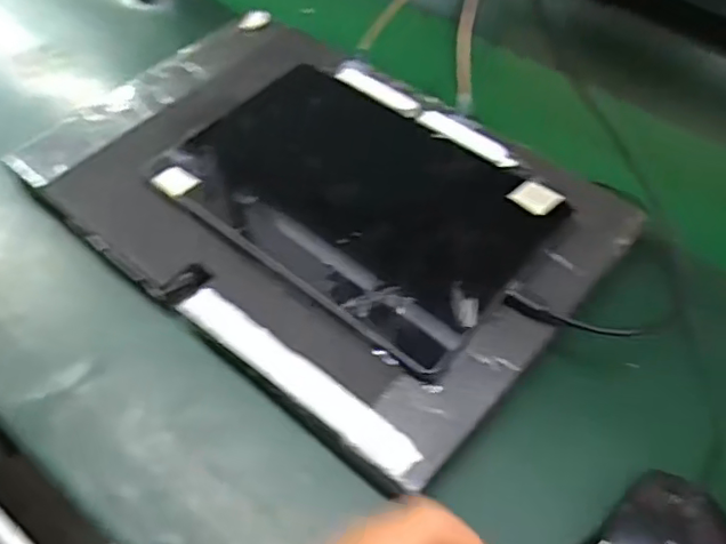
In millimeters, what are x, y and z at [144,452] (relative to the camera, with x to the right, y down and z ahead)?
(-125, 103, 387)

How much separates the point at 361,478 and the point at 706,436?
0.682 ft

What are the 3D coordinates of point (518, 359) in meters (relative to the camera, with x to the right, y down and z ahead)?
(0.091, 0.051, 0.396)

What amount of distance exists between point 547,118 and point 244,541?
1.719 feet

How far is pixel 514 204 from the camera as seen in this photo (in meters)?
0.453

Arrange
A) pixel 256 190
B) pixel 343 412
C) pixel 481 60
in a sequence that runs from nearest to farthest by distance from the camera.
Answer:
pixel 343 412 → pixel 256 190 → pixel 481 60

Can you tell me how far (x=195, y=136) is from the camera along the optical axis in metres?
0.502

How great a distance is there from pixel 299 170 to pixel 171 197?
0.090 meters

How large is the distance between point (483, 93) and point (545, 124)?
72 mm

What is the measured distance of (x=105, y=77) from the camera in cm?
62.5

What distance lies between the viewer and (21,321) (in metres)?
0.437

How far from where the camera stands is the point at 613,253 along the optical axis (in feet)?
1.455

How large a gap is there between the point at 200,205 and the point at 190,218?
1.3 centimetres

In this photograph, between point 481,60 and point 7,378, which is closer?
point 7,378

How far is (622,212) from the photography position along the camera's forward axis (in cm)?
46.6

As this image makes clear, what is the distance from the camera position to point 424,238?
43.4 cm

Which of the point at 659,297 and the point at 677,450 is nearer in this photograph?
the point at 677,450

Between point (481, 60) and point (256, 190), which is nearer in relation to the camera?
point (256, 190)

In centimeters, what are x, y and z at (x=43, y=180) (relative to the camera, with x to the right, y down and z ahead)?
(-23.4, -6.7, 49.5)

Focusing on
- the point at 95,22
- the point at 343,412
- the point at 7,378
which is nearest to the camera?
the point at 343,412

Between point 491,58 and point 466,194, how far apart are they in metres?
0.308

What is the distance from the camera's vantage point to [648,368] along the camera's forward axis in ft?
1.412

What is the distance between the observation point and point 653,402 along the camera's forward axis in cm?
42.0
